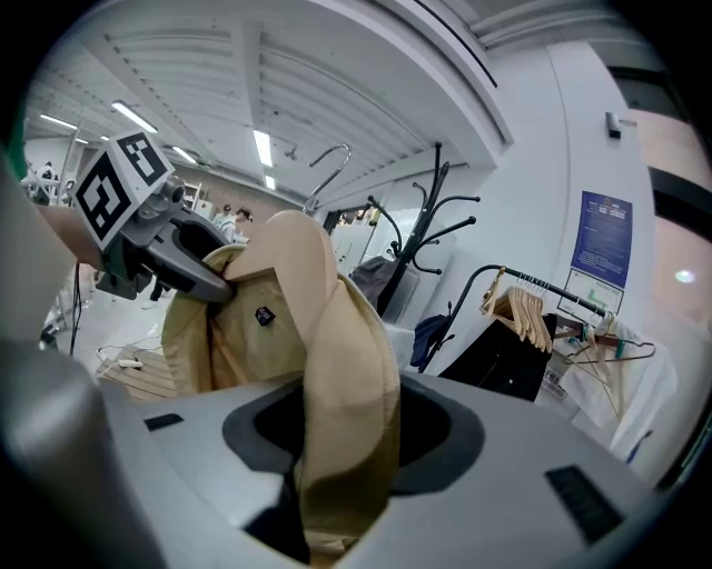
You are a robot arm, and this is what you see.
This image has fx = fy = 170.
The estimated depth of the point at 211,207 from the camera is 3.60 m.
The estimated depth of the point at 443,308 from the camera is 1.01 m.
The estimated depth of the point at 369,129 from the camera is 1.39 m.
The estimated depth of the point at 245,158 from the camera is 2.77 m.
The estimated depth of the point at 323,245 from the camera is 0.11 m.
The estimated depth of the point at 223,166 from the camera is 3.25 m.
